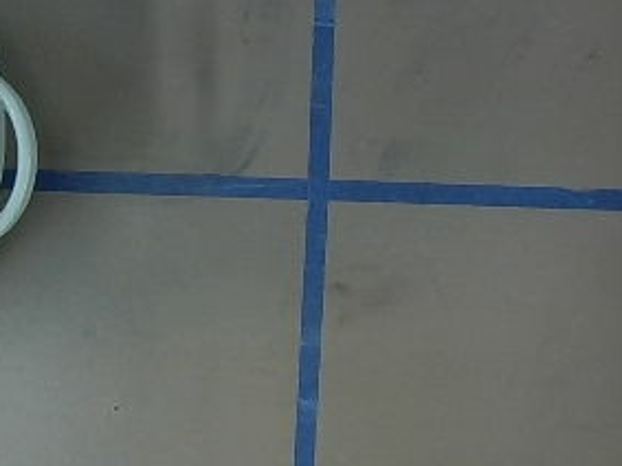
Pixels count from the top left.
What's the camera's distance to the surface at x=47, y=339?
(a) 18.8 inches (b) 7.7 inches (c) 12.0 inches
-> a
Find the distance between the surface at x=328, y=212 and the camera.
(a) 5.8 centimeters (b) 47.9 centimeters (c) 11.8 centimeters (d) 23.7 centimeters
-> b
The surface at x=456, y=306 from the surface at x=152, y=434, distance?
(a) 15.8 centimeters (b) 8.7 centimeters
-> a
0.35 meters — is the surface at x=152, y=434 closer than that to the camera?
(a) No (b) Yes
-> a
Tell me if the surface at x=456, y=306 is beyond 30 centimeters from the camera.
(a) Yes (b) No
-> a
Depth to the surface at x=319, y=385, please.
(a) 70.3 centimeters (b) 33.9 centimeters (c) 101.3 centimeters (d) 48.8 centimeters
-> d
